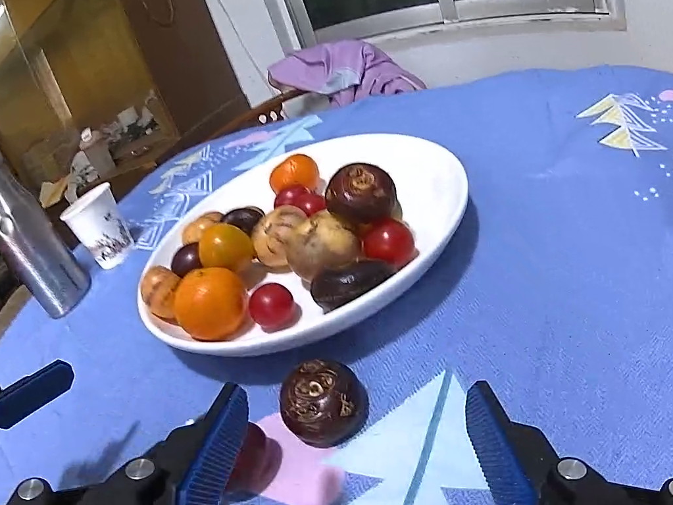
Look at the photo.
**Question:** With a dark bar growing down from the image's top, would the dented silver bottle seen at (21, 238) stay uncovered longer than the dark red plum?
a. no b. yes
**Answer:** a. no

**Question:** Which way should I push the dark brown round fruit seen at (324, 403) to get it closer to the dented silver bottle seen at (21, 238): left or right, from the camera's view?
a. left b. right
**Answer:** a. left

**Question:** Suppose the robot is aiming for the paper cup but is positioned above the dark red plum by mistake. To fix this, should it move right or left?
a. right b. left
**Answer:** b. left

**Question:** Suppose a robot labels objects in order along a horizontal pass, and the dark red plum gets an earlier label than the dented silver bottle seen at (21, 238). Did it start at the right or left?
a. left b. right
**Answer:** b. right

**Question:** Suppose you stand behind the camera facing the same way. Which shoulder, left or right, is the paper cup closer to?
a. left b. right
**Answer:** a. left

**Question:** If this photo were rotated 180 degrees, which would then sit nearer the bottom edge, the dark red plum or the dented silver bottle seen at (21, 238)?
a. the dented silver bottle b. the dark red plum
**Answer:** a. the dented silver bottle

